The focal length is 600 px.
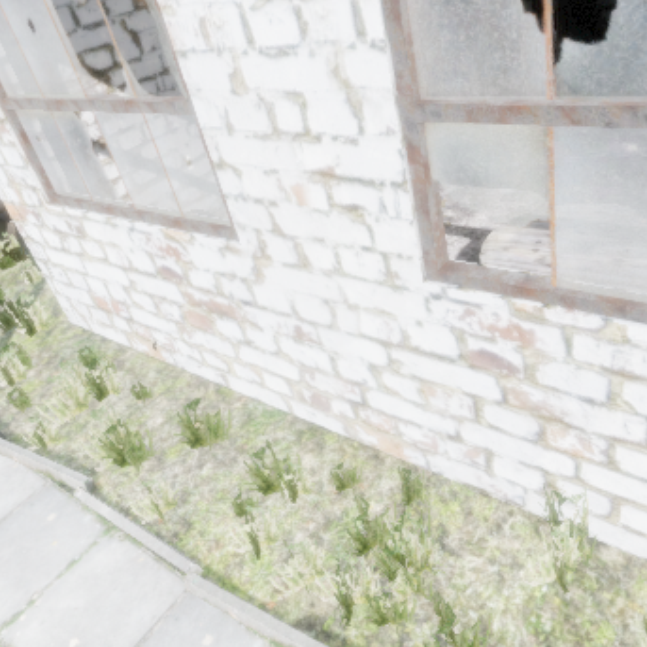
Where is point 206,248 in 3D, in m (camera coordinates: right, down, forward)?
(-0.91, -0.61, 4.88)

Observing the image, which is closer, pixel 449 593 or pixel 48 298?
pixel 449 593

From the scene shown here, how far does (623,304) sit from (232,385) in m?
4.03

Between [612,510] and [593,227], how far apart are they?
92.4 inches

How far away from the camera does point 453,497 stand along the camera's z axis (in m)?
4.43

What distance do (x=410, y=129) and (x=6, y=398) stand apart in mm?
5761

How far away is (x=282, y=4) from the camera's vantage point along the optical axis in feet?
10.0

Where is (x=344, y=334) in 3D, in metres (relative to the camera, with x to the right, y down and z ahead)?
(0.17, 0.07, 4.37)

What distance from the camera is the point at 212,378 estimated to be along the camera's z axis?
6248 mm

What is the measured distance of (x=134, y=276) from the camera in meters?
6.02

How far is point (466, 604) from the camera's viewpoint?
3.77 metres

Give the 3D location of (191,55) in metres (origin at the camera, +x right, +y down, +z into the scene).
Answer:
(-0.79, -1.65, 3.71)

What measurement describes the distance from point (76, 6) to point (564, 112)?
6380mm

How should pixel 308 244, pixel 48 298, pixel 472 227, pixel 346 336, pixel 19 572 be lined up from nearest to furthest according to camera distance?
pixel 308 244 → pixel 346 336 → pixel 19 572 → pixel 472 227 → pixel 48 298

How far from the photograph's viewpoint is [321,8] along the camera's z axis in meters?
2.92

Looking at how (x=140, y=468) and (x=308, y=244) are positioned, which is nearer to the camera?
(x=308, y=244)

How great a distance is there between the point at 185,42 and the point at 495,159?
5.74 meters

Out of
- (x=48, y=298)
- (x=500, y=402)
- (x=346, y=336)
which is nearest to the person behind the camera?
(x=500, y=402)

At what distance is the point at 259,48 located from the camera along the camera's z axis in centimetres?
332

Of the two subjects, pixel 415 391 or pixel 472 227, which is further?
pixel 472 227

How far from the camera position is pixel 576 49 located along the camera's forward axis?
1024 centimetres

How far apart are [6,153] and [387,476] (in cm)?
491

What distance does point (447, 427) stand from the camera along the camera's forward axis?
13.8ft
